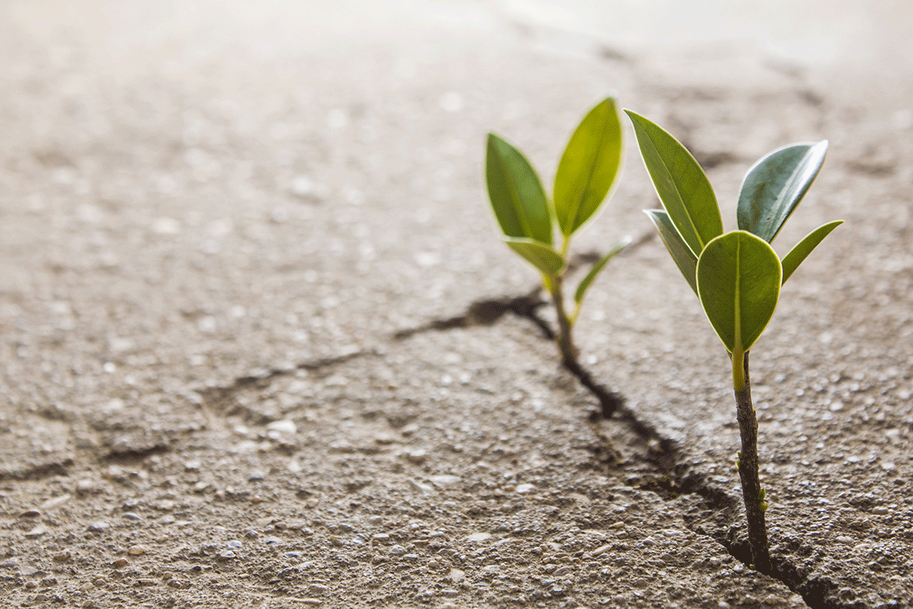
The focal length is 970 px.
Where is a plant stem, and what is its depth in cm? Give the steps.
Location: (750, 470)
Edge pixels: (739, 353), (763, 572)
Apparent size = sqrt((763 - 739)^2 + (572 - 353)^2) = 220 px
True size: about 5.9 cm
Distance from the camera = focal length * true size / apparent size = 970 * 5.9 / 220 = 26.0 cm
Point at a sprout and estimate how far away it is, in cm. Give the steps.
Location: (734, 268)
Edge pixels: (672, 136), (770, 570)
Apparent size = sqrt((770 - 672)^2 + (570 - 136)^2) = 445 px
True size: about 11.3 cm
Distance from the camera = focal length * true size / apparent size = 970 * 11.3 / 445 = 24.6 cm
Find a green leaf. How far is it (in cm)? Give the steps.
Location: (679, 184)
Edge pixels: (628, 110), (710, 239)
Apparent size = sqrt((710 - 628)^2 + (239 - 110)^2) = 153 px
True size: about 3.9 cm
Distance from the camera = focal length * true size / apparent size = 970 * 3.9 / 153 = 24.7 cm
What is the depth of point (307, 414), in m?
0.349
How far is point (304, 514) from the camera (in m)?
0.305
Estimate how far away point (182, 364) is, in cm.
37.9
